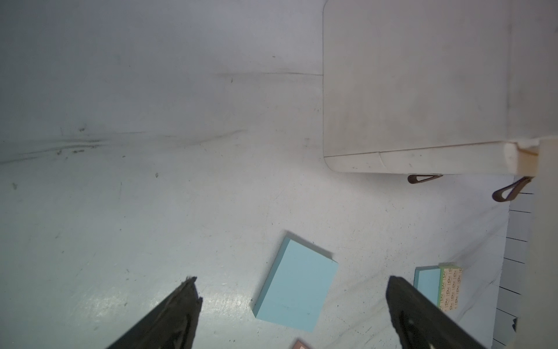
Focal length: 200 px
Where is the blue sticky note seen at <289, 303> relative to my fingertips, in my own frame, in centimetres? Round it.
Roughly 0 cm right, 12 cm down and 7 cm forward.

